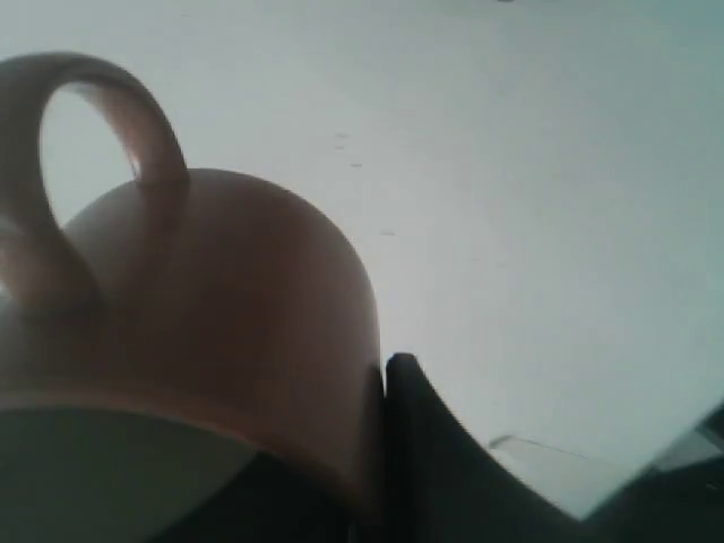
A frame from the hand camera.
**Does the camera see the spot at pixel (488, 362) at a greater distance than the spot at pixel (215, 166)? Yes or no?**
no

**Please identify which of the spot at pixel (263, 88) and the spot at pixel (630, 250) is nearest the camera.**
the spot at pixel (630, 250)

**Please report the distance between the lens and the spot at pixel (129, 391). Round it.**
7 centimetres

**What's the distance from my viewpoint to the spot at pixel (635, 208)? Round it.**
32 centimetres

